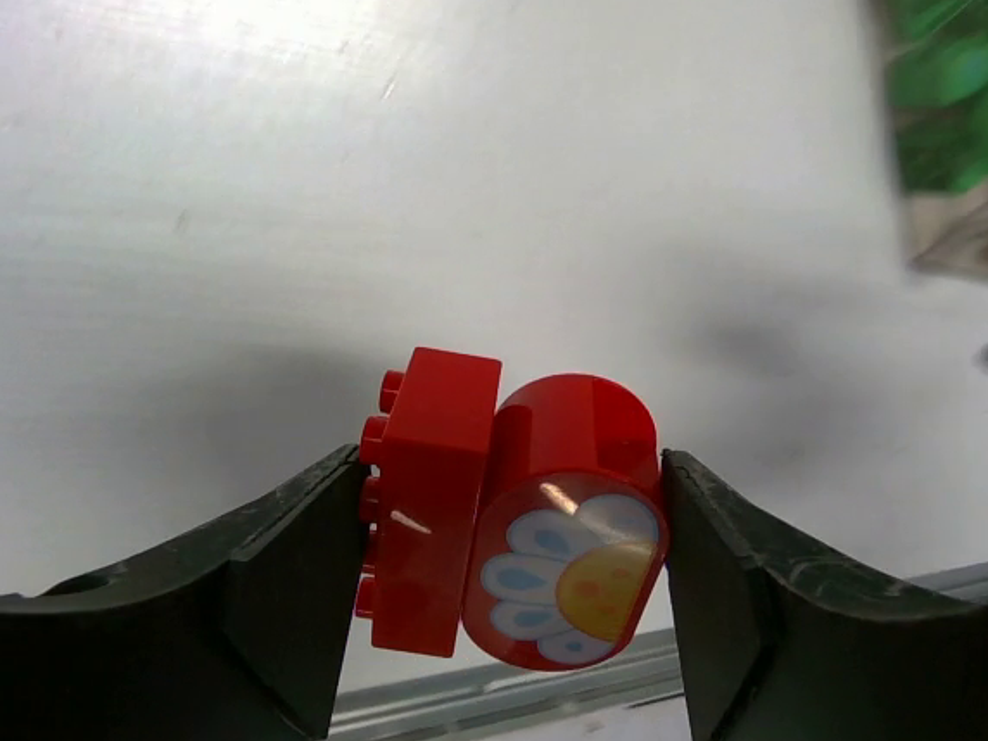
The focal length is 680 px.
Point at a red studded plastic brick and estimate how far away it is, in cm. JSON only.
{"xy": [422, 505], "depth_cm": 12.8}
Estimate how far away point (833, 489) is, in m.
0.419
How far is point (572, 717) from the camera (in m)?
0.374
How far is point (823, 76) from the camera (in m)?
0.317
